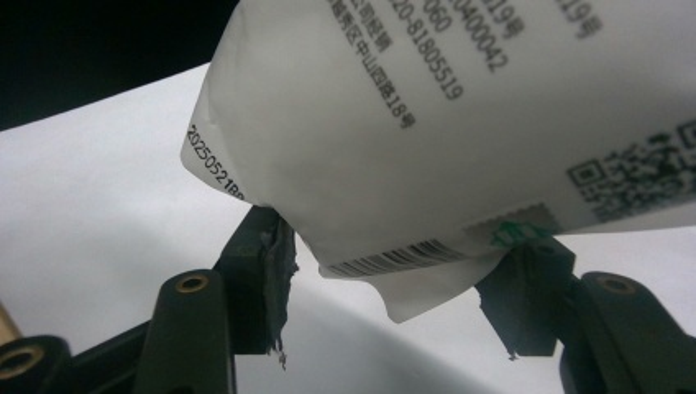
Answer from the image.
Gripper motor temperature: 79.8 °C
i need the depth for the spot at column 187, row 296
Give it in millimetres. 64 millimeters.
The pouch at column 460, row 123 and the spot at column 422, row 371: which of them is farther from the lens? The spot at column 422, row 371.
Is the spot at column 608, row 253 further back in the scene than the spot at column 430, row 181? Yep.
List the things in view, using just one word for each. Package, gripper
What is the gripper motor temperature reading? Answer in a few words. 79.8 °C
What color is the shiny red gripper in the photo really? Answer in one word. Black
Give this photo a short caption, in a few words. Gripper beside a printed white package
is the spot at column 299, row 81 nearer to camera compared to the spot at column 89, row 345 Yep.
